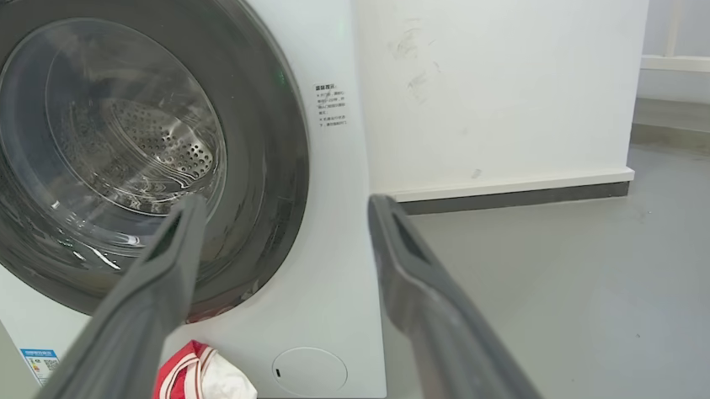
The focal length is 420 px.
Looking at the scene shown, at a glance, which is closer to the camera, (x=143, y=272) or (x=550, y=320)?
(x=143, y=272)

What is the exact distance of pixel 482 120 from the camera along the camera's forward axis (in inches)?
42.64

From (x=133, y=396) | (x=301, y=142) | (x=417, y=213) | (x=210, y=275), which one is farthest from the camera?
(x=417, y=213)

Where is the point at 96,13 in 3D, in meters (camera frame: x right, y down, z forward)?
(-0.261, -0.190, 0.375)

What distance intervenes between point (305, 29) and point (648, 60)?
1433 mm

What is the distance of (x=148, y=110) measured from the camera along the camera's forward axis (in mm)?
491

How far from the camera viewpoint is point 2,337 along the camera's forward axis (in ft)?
2.80

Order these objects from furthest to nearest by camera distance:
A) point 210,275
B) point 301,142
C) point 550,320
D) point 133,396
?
point 550,320 → point 210,275 → point 301,142 → point 133,396

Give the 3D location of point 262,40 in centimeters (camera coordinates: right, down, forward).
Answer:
(-8.5, -14.6, 37.0)

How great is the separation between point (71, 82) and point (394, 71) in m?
0.73

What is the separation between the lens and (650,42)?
141.8 cm

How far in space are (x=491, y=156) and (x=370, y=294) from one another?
0.69m

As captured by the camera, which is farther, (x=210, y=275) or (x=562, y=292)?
(x=562, y=292)

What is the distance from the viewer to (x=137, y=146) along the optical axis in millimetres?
522

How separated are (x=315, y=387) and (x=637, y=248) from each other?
762 millimetres

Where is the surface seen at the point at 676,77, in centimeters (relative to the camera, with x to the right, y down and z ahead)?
(101.4, -39.2, 147.5)

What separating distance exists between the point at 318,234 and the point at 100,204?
32.2 cm

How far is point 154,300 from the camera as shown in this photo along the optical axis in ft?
0.24

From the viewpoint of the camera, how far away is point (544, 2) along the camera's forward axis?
960 mm

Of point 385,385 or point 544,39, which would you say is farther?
point 544,39

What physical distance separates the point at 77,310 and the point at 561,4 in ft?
3.60

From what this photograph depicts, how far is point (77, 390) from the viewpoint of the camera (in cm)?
5.6

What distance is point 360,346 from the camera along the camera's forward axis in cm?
61.4
